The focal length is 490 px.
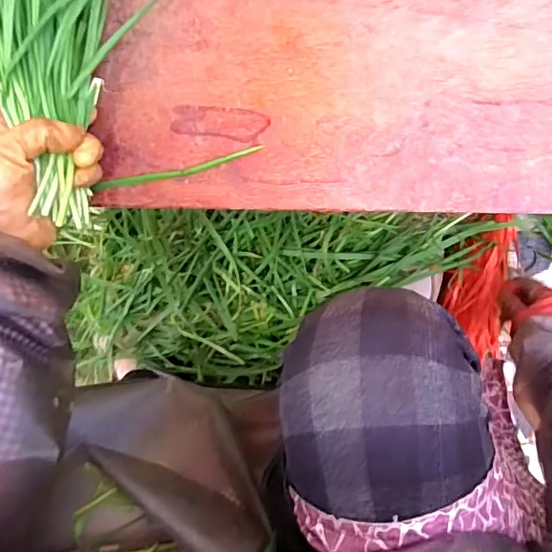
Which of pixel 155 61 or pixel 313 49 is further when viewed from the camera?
pixel 155 61

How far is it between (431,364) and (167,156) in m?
0.27

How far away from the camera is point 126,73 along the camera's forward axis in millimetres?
407

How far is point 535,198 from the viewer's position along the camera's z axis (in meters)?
0.34

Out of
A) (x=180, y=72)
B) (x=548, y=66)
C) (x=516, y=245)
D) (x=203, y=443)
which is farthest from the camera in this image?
(x=516, y=245)

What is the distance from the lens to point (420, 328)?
27.5cm

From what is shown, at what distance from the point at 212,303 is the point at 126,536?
0.28 metres

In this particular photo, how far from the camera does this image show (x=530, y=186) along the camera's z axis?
1.118ft

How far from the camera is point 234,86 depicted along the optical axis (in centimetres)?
38.3

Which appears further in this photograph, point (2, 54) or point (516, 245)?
point (516, 245)

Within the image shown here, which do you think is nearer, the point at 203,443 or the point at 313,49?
the point at 313,49

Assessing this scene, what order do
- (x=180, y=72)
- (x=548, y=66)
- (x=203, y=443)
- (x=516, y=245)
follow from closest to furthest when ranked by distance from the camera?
1. (x=548, y=66)
2. (x=180, y=72)
3. (x=203, y=443)
4. (x=516, y=245)

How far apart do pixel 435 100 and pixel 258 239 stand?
0.35m

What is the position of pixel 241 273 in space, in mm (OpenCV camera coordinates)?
(-38, -10, 657)

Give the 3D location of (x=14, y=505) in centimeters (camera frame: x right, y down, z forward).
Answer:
(-14.8, 12.8, 35.2)

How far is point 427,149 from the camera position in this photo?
0.36 metres

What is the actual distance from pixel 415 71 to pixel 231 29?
0.495ft

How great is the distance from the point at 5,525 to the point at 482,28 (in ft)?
1.47

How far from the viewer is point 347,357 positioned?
27.1 cm

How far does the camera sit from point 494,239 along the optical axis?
0.63m

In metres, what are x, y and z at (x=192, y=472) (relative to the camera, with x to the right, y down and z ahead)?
(-0.070, 0.177, 0.529)

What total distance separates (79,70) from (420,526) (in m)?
0.38

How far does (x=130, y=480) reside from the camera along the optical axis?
0.44 meters
